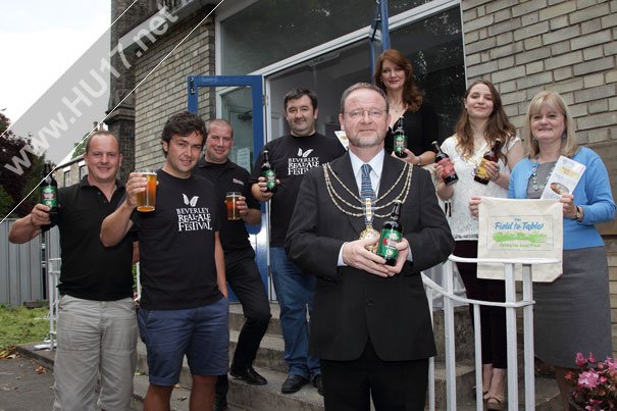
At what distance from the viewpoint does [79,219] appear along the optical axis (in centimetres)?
315

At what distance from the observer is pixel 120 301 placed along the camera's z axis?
127 inches

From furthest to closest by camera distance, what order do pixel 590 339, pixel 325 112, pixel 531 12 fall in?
1. pixel 325 112
2. pixel 531 12
3. pixel 590 339

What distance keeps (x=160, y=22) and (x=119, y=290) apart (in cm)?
170

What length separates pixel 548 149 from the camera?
119 inches

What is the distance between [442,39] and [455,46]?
189 mm

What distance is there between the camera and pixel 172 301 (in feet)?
9.69

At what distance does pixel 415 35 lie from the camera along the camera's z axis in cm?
577

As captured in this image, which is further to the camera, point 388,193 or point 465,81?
point 465,81

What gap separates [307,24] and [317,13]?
19cm

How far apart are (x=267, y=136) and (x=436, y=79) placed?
7.38ft

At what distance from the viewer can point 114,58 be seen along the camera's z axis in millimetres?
1729

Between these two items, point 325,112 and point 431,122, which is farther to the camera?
point 325,112

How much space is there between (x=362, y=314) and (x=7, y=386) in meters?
5.14

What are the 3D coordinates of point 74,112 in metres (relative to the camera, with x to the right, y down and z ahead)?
(-0.67, -0.27, 1.55)

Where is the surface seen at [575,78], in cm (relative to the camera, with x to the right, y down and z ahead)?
(207, -99, 416)

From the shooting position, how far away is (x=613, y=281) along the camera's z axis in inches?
153

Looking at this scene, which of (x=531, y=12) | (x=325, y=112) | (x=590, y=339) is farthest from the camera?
(x=325, y=112)

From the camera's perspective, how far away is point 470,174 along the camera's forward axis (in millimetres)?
3303

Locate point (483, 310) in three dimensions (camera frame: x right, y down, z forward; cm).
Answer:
(108, 65, 332)

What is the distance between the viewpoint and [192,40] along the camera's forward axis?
789cm

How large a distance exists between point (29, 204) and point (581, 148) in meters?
2.75

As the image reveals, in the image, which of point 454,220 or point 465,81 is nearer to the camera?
point 454,220
